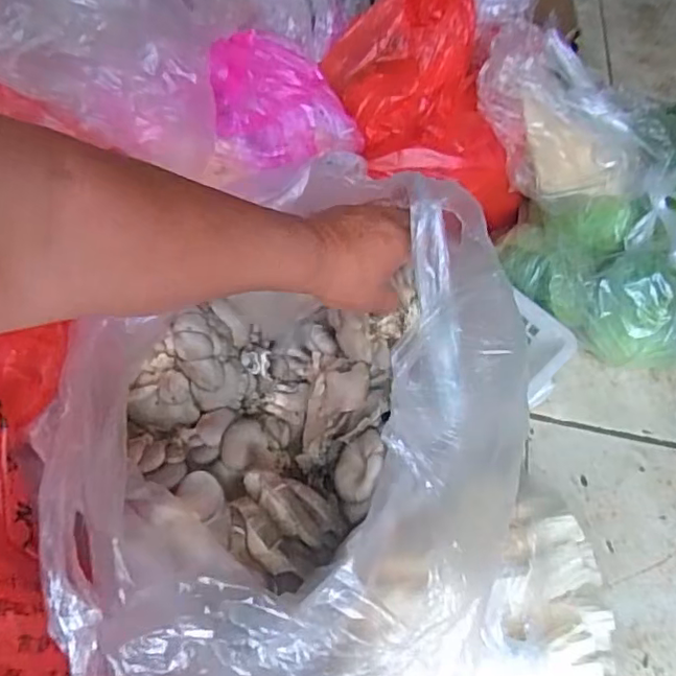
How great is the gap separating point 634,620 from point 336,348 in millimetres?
420

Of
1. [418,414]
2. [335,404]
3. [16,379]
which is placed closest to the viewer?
[418,414]

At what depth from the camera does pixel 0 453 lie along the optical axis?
462mm

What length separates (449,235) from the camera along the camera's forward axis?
43.2 centimetres

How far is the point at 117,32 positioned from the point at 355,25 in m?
0.52

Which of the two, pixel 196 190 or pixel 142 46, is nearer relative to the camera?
pixel 196 190

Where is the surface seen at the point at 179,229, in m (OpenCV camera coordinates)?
(-0.080, -0.055, 0.309)

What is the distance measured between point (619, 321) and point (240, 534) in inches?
19.61

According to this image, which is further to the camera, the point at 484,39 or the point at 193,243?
the point at 484,39

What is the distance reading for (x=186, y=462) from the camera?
60.4cm

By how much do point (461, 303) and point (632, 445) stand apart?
450 millimetres

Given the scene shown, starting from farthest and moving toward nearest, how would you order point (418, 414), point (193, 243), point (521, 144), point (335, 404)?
point (521, 144), point (335, 404), point (418, 414), point (193, 243)

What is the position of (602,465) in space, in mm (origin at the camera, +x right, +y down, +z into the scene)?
(318, 153, 728)

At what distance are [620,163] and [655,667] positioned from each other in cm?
55.5

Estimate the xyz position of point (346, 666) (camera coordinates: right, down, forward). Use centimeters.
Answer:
(0.5, 19.3, 36.2)

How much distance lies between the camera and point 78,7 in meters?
0.39

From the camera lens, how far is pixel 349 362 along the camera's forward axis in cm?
61.3

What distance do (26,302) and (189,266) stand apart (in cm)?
8.0

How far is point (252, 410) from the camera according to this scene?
65.6 cm

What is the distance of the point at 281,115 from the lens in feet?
2.11

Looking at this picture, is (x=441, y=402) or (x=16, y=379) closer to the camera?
(x=441, y=402)

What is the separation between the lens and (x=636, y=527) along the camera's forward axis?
2.265 ft

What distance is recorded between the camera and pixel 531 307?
668mm
